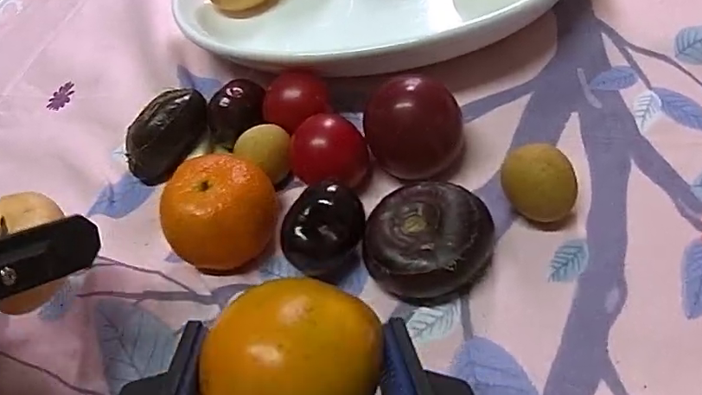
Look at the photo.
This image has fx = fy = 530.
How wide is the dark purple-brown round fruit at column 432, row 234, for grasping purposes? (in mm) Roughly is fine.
43 millimetres
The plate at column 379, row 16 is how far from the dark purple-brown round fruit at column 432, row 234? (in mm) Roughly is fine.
156 millimetres
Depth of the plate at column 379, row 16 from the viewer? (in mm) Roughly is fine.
273 millimetres
